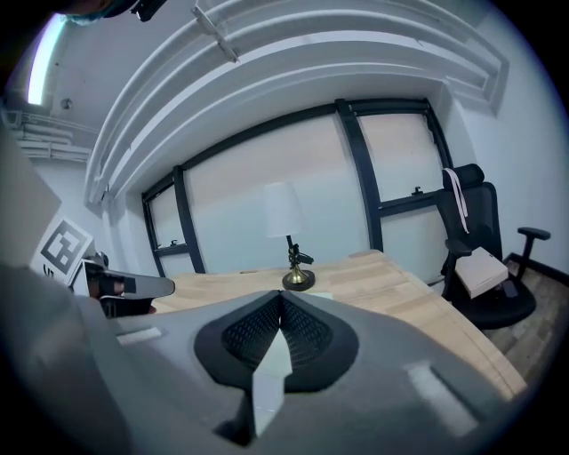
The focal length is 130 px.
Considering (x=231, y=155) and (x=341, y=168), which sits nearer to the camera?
(x=341, y=168)

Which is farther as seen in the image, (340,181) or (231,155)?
(231,155)

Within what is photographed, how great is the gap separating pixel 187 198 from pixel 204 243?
0.495 metres

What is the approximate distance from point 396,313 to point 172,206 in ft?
6.230

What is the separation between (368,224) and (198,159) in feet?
5.065

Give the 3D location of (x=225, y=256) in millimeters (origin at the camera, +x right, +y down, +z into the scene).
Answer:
(-530, 279, 1157)

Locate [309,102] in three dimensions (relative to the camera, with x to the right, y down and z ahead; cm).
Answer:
(18.7, -87.9, 75.1)

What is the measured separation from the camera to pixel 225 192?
108.3 cm

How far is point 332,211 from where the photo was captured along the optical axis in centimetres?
92.5

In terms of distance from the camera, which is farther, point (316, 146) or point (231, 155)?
point (231, 155)

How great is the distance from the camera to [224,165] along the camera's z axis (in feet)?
3.471

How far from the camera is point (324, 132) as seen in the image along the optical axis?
86.5cm

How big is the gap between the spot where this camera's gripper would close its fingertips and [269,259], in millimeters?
991

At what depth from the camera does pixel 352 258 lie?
1.854ft

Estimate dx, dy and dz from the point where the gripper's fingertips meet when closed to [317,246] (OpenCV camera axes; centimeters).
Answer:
(26.2, 10.1, 86.7)

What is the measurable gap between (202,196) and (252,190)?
536 mm

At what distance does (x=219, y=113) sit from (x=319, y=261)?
1268mm

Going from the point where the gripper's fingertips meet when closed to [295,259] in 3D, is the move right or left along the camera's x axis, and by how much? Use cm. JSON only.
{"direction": "right", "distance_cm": 4.9}

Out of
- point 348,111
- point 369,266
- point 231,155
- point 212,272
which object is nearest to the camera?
point 369,266

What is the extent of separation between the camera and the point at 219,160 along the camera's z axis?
3.491ft

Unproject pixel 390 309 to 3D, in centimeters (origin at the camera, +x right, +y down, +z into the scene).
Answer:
(24.5, 19.2, 23.0)

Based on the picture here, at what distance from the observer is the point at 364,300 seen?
294 mm

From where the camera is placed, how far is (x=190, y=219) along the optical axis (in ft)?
3.958

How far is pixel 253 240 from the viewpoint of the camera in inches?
42.35

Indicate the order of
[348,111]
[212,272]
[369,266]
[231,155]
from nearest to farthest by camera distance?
[369,266]
[348,111]
[231,155]
[212,272]

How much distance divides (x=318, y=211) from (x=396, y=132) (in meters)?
0.884

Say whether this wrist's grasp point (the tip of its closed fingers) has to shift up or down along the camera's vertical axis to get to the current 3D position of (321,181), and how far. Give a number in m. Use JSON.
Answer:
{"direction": "up", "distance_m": 0.369}
